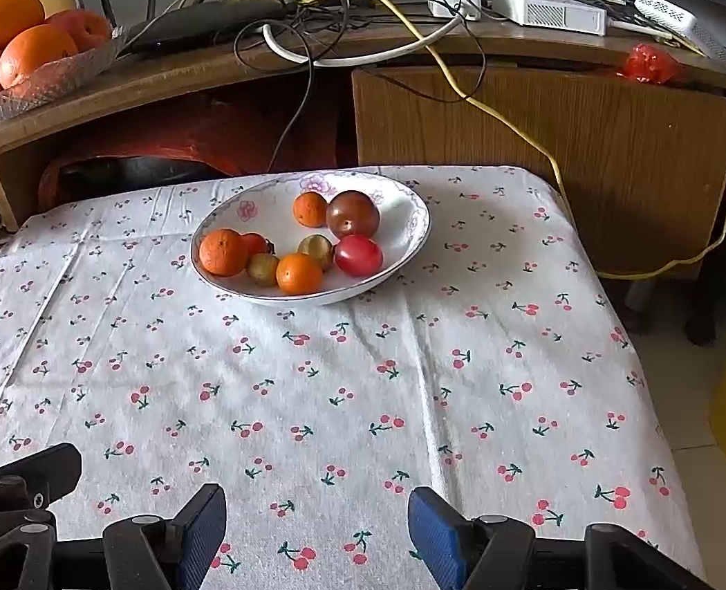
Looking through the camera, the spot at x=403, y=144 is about 19.3 inches away.
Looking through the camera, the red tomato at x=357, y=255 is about 14.0 inches away.
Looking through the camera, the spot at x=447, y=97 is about 17.9 inches away.
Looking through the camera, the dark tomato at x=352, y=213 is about 15.0 inches away.
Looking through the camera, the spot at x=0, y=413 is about 11.3 inches away.
